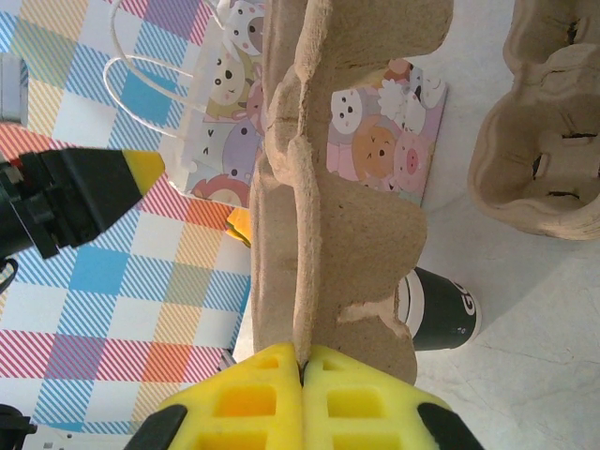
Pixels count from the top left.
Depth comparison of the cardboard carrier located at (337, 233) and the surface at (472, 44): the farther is the surface at (472, 44).
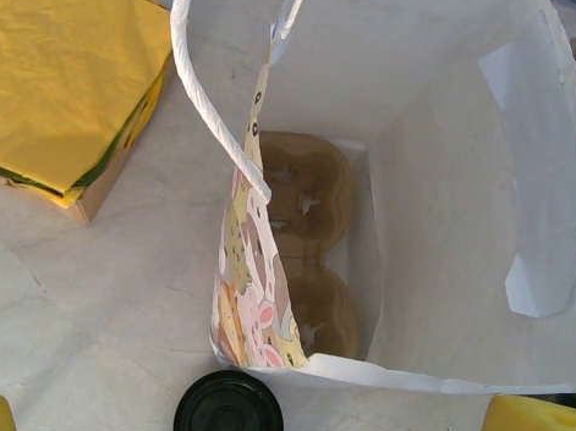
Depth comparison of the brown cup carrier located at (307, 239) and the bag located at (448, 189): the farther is the brown cup carrier.
